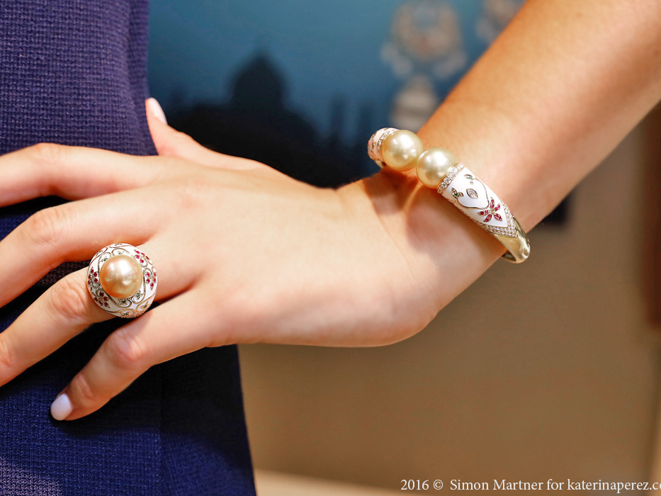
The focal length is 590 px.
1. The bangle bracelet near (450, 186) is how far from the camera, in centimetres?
Around 18.8 cm.
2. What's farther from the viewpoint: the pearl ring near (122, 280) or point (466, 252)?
My answer is point (466, 252).
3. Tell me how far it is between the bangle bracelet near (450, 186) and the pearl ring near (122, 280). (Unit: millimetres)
Straight line: 106 mm.
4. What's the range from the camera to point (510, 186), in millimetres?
That's 204 mm.
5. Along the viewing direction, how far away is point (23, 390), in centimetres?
The depth is 18.2 cm.
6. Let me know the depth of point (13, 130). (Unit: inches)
Somewhere near 7.4 in.
